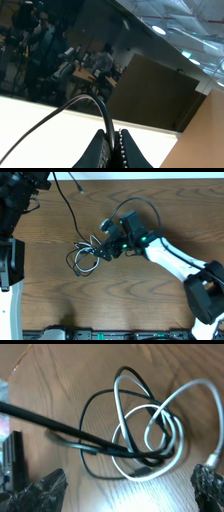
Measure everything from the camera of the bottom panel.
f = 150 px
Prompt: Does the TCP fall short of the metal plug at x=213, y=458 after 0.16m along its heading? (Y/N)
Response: N

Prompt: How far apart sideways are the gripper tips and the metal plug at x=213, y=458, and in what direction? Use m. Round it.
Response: 0.10m right

